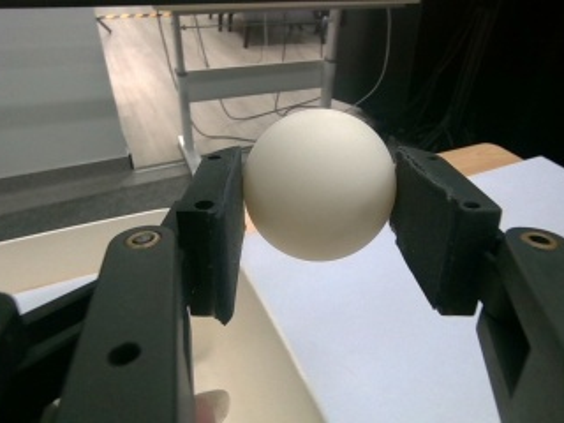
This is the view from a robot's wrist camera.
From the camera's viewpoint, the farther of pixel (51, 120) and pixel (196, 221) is pixel (51, 120).
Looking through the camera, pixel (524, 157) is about 1.47 m away.
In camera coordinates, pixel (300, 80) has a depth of 2.04 m.
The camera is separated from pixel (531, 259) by 0.07 m.
